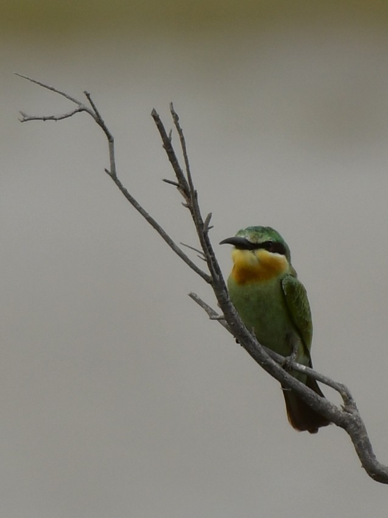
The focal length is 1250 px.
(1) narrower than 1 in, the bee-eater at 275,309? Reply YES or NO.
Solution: NO
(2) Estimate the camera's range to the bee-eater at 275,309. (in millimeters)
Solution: 1161 mm
